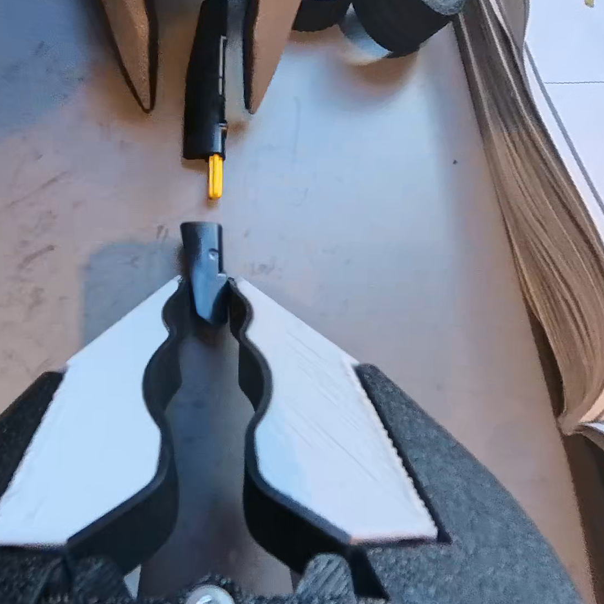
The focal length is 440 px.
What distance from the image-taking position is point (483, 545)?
6.7 cm

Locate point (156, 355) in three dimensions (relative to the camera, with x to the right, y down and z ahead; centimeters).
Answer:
(-3.3, 1.3, 9.4)

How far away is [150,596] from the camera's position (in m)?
0.12

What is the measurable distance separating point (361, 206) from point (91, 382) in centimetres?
12.7

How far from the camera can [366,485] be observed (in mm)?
73

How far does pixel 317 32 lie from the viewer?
0.20m

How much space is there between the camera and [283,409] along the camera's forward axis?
85 millimetres

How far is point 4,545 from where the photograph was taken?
5.3 centimetres

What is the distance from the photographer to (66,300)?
0.14 meters

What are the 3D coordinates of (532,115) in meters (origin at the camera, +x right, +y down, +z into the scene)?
(0.079, -0.066, 0.186)

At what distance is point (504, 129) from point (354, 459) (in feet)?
0.54

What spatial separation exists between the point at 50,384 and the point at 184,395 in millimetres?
62

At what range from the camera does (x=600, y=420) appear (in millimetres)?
172

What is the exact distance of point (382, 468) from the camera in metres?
0.08

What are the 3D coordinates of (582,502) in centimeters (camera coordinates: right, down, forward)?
(9.4, 7.1, 17.3)
